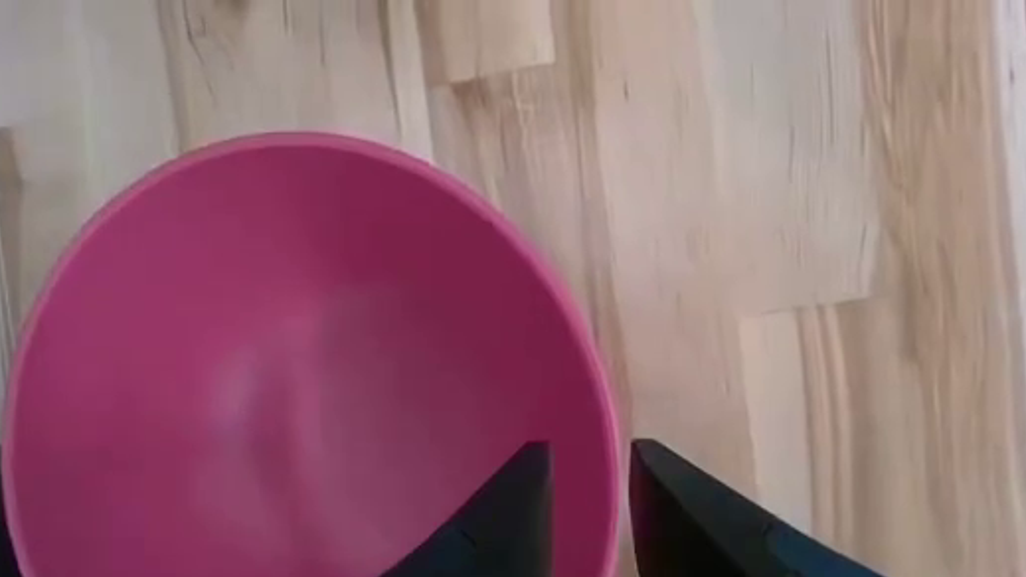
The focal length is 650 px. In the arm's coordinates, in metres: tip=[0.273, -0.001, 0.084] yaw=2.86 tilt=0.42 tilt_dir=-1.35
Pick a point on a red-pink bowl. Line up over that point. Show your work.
Red-pink bowl: at (307, 346)
Going straight down, the gripper lands at: (633, 419)
Error right in the picture: about -0.099 m
Error up in the picture: about 0.023 m
Picture right, in the arm's axes = (cos(yaw), sin(yaw)) = (cos(2.86), sin(2.86)) = (-0.961, 0.278)
Picture up, in the arm's axes = (-sin(yaw), cos(yaw)) = (-0.278, -0.961)
Move = error right * picture right + error up * picture up = -0.099 * (-0.961, 0.278) + 0.023 * (-0.278, -0.961) = (0.089, -0.050) m
Goal = tip + move = (0.273, -0.001) + (0.089, -0.050) = (0.362, -0.051) m
Distance to move = sqrt(0.089^2 + (-0.050)^2) = 0.102 m
Lined up before moving (within 0.02 m)? 0.102 >= 0.02, so no
